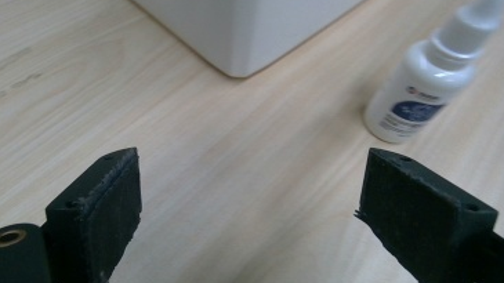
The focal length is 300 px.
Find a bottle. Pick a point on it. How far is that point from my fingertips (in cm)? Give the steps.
Where the fingertips would meet: at (250, 165), depth ~ 11.4 cm
Bottle: at (423, 95), depth ~ 14.0 cm
Forward = object depth - fingertip depth = 14.0 - 11.4 = 2.6 cm
Right of the fingertips ~ 8.4 cm
Down from the fingertips ~ -3.1 cm
Straight-line distance = sqrt(forward**2 + right**2 + down**2) = sqrt(2.6**2 + 8.4**2 + (-3.1)**2) = 9.3 cm
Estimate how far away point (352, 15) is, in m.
0.24
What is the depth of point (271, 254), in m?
0.14
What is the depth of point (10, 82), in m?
0.19
